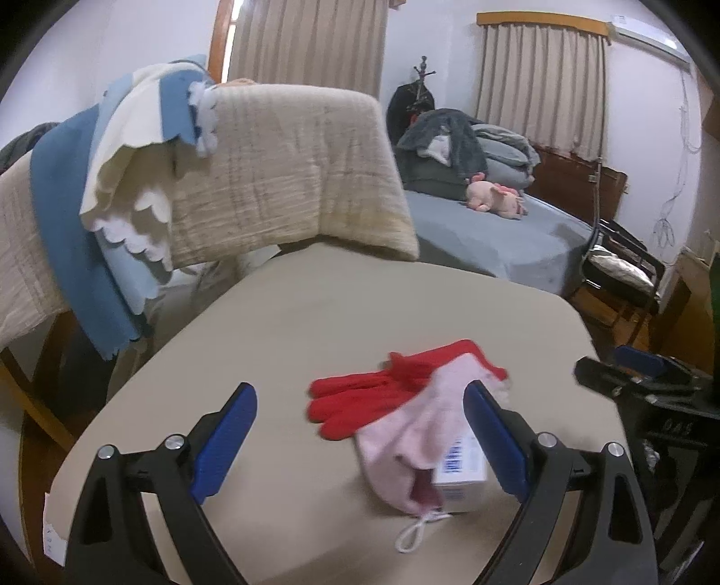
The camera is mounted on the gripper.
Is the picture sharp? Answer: No, it looks somewhat soft and smeared, especially in the fine details.
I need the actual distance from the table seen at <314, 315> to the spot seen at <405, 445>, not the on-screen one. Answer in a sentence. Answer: The straight-line distance between the table seen at <314, 315> and the spot seen at <405, 445> is 218 millimeters.
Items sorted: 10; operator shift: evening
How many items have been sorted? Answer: 10 items
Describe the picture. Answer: Black and blue gripper fingers reach over a beige table holding a red glove, a pink cloth and a small white box, with draped fabrics and a bed behind it.
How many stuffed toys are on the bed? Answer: There is one stuffed toy on the bed.
